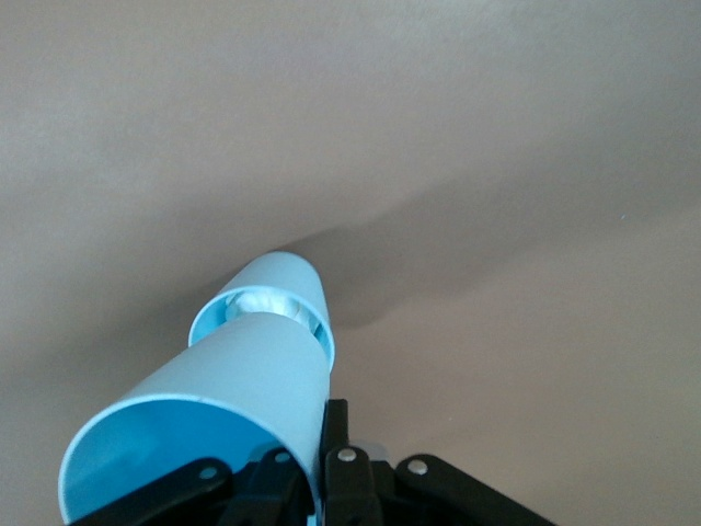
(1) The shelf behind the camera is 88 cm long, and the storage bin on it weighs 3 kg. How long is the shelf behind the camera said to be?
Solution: 88 cm
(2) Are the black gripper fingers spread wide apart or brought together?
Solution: They are brought together.
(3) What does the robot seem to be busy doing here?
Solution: nesting one cup into another
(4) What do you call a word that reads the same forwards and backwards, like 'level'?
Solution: a palindrome
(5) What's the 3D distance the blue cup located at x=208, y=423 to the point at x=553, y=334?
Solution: roughly 25.4 cm
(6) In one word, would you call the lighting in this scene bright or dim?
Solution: dim
